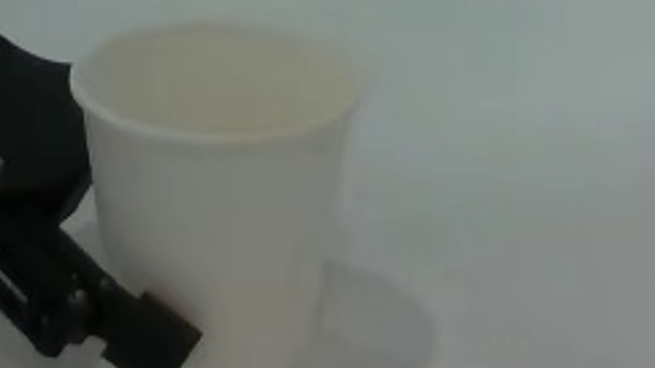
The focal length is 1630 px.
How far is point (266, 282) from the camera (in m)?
0.388
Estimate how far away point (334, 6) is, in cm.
63.8
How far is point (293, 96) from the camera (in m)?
0.407
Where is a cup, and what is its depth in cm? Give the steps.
Location: (217, 198)
Edge pixels: (101, 230), (338, 187)
Apparent span = sqrt((338 - 101)^2 + (230 - 187)^2) = 241 px
True span: about 5.7 cm
Distance from the camera = focal length * true span / apparent span = 1630 * 5.7 / 241 = 38.6 cm
